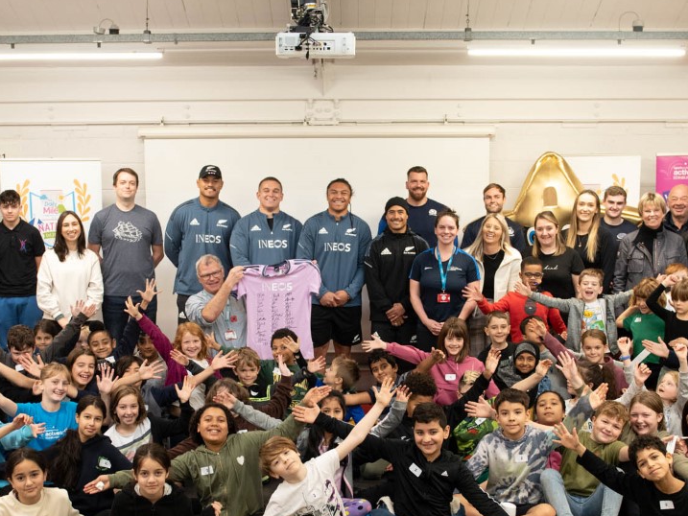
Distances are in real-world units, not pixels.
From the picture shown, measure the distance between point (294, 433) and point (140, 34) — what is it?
5.68 metres

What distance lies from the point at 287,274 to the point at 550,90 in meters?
4.34

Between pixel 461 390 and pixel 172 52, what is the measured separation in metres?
5.56

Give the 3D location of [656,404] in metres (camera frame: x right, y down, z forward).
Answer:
(1.76, 0.83, 5.25)

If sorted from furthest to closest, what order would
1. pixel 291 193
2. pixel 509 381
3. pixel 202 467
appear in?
pixel 291 193
pixel 509 381
pixel 202 467

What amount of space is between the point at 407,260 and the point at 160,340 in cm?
225

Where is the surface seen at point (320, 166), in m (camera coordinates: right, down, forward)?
(-0.27, -1.00, 10.00)

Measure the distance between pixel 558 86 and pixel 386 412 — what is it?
18.7 ft

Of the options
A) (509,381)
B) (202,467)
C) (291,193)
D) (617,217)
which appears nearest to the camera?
(202,467)

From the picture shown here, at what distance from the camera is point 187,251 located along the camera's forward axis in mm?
8271

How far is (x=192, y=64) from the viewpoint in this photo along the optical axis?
1009 centimetres

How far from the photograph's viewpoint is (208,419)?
512 cm

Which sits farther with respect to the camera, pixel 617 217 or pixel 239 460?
pixel 617 217

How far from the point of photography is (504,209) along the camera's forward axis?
10216mm

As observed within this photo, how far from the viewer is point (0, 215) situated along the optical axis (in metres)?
9.85

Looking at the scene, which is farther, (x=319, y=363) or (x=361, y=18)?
(x=361, y=18)

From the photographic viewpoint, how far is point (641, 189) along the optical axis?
1044 cm

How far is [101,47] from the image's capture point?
9870 mm

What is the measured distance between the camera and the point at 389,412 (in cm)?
578

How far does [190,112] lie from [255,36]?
1325 millimetres

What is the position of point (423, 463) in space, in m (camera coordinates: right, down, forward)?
(0.44, 1.14, 5.05)

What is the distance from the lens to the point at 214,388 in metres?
5.67

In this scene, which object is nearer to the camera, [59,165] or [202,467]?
[202,467]
